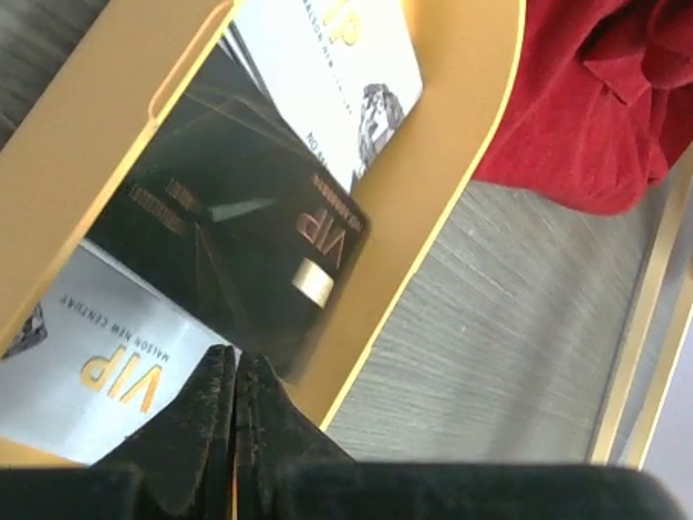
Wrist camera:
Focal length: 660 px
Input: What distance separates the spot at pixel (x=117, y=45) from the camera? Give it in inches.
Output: 4.7 inches.
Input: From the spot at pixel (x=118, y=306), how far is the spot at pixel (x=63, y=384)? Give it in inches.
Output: 0.8 inches.
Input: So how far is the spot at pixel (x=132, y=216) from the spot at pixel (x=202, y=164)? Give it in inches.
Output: 0.8 inches.
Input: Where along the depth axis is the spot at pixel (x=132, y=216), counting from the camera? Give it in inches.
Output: 5.4 inches.
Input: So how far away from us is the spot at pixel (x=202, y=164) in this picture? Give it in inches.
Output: 5.8 inches.
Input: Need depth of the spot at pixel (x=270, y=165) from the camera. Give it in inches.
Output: 6.4 inches.
